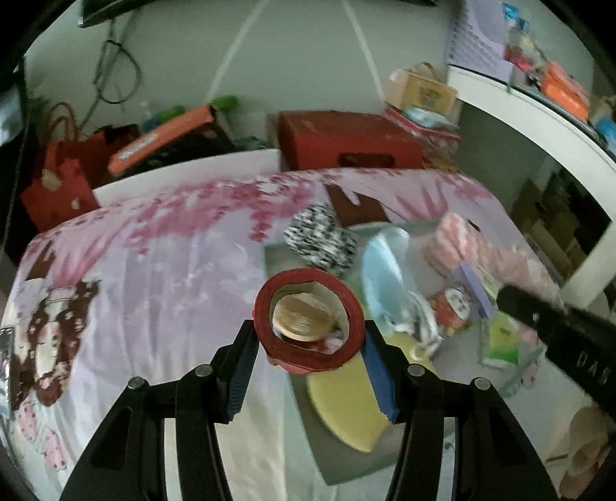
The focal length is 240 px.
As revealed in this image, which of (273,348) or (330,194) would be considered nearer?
(273,348)

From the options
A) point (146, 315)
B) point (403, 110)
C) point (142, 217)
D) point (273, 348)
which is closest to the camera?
point (273, 348)

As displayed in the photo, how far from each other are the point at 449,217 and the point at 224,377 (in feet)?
0.882

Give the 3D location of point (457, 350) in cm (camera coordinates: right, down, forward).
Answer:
(15.7, 8.8, 20.0)

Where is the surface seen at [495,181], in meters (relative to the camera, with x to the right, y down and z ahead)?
(1.055, -0.471, 0.952)

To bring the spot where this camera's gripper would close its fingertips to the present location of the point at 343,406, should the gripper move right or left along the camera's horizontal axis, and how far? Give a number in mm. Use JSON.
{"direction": "right", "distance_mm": 26}

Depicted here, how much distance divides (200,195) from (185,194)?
0.031 meters

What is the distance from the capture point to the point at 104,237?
0.281m

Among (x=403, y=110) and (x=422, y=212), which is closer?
(x=422, y=212)

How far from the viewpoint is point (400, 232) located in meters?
0.193

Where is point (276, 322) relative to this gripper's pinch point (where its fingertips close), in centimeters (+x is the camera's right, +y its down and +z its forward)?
(-2.3, 0.8, 4.4)

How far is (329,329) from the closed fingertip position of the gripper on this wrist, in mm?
59

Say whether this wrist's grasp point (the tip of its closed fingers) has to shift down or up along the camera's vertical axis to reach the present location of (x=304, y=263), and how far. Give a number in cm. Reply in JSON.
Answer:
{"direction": "up", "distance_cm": 3.7}

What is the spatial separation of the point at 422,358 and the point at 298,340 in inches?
3.99

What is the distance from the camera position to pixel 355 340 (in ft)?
0.353

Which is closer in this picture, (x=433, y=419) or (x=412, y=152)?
(x=433, y=419)

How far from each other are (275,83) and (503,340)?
0.742 m

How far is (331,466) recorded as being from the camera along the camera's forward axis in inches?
5.35

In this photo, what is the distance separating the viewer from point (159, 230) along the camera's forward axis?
0.962 feet

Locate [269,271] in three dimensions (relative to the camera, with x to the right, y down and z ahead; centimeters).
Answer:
(-4.0, 0.6, 25.3)

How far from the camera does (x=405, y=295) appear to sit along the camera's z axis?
180mm

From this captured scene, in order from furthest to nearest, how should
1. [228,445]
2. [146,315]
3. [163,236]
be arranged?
1. [163,236]
2. [146,315]
3. [228,445]

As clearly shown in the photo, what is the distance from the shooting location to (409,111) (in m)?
0.519

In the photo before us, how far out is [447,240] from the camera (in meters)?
0.236

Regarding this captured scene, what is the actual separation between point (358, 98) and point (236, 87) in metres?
0.367

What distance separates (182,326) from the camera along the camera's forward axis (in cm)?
20.8

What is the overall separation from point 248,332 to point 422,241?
0.898 feet
